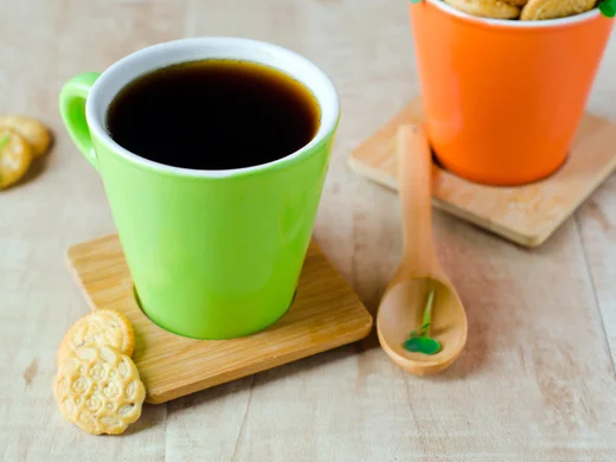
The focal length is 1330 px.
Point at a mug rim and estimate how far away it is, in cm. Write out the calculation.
Location: (223, 51)
Endpoints: (88, 98), (334, 89)
Span in the image = √((334 − 88)² + (98 − 89)²) = 246 px
Actual span ≈ 8.8 cm
Distance from the camera = focal length × actual span ÷ span in the image = 1330 × 8.8 ÷ 246 = 47.6 cm
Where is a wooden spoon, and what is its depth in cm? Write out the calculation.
Location: (419, 273)
Endpoints: (410, 126), (424, 374)
Span in the image = √((424 − 410)² + (374 − 126)²) = 248 px
Actual span ≈ 9.8 cm
Distance from the camera = focal length × actual span ÷ span in the image = 1330 × 9.8 ÷ 248 = 52.6 cm
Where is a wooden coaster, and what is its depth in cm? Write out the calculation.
Location: (222, 358)
Endpoints: (89, 303), (369, 332)
Span in the image = √((369 − 89)² + (332 − 303)²) = 281 px
Actual span ≈ 10.6 cm
Distance from the camera = focal length × actual span ÷ span in the image = 1330 × 10.6 ÷ 281 = 50.2 cm
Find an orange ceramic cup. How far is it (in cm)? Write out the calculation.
Location: (505, 88)
Endpoints: (422, 95), (592, 81)
Span in the image = √((592 − 422)² + (95 − 81)²) = 171 px
Actual span ≈ 7.0 cm
Distance from the camera = focal length × actual span ÷ span in the image = 1330 × 7.0 ÷ 171 = 54.4 cm
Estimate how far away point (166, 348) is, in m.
0.495
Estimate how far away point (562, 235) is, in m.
0.562
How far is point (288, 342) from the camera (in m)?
0.497
